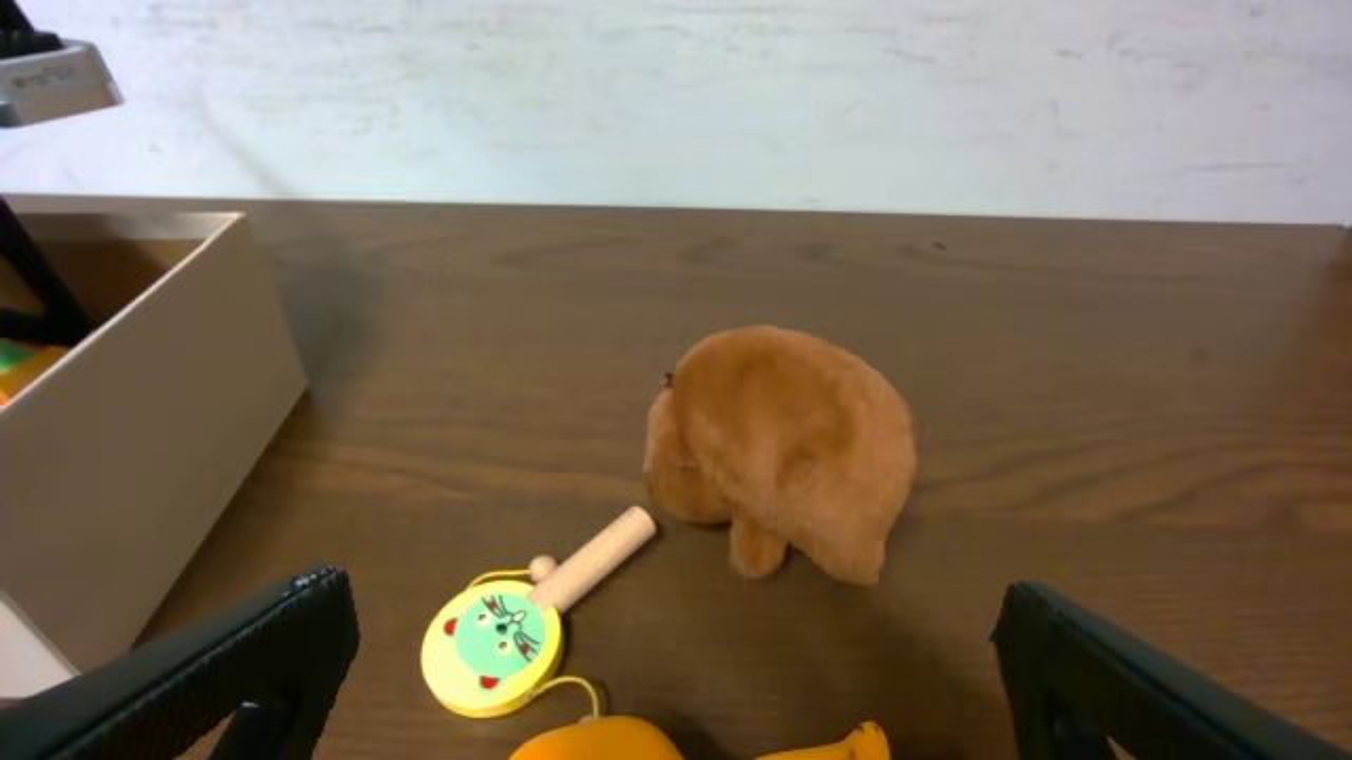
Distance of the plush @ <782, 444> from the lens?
~25 cm.
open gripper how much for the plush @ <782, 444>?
~10 cm.
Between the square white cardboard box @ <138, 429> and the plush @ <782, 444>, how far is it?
~24 cm.
